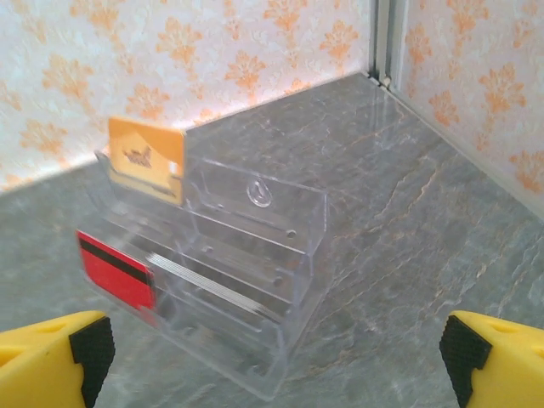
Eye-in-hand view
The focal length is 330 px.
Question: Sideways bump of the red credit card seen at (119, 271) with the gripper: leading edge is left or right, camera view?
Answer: left

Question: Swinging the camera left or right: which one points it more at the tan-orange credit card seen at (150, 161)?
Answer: left

